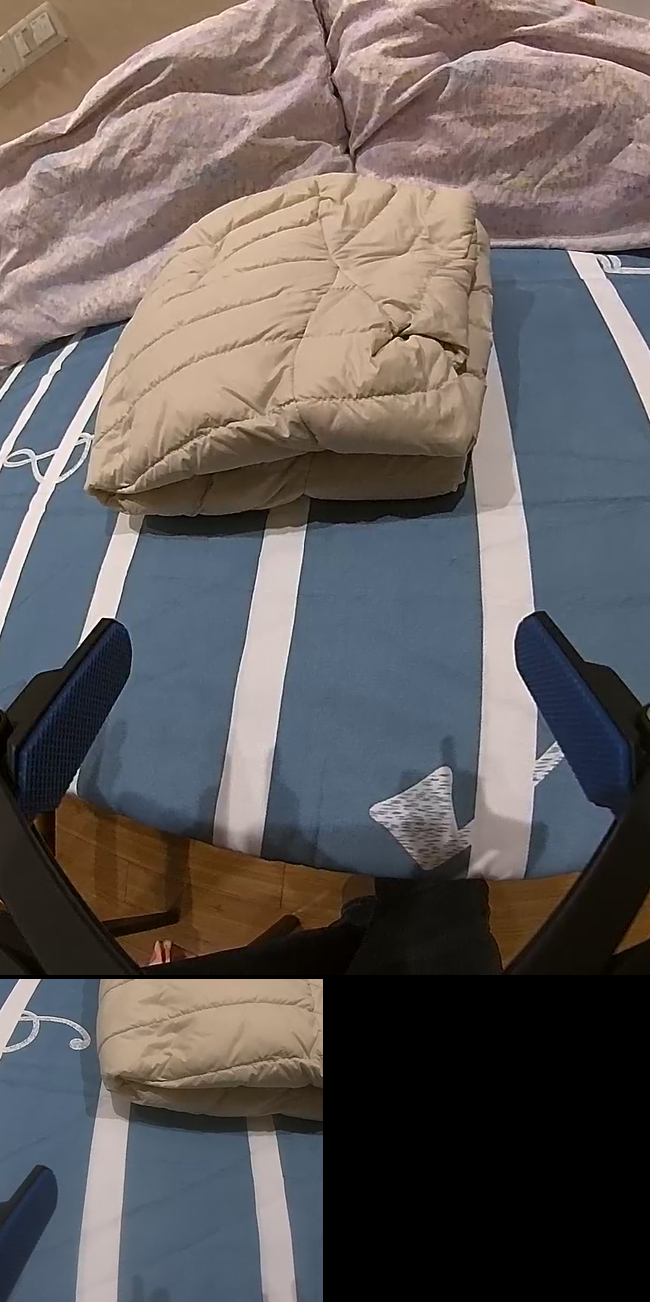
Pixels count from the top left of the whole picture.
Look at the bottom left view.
Tell me the distance from the viewpoint to the spot at (238, 1021). (Unit: inches) Tell me briefly.
Somewhere near 9.0 inches.
Say which is more distant from the camera: the spot at (90, 1110) or the folded jacket near (230, 1014). Tell me briefly.
The spot at (90, 1110) is more distant.
At what distance from the camera does the bed near (187, 1211) appear, in inches? Tell me briefly.
I'd estimate 9.9 inches.
Find the real distance, not the image one, between the folded jacket near (230, 1014) and the bed near (187, 1211). (Unit: inches) Tell me briefly.
It's about 5.9 inches.
Give me the range from the camera to the spot at (222, 1032). (Unit: inches) Tell me briefly.
Depth: 9.0 inches.
Is the spot at (111, 1030) more distant from the camera than 6 inches? Return a boolean.
True
distance from camera to the spot at (122, 1178), in inches? Tell me briefly.
I'd estimate 10.1 inches.
I need to know: is the spot at (65, 1146) over 5 inches from the camera? Return a boolean.
True
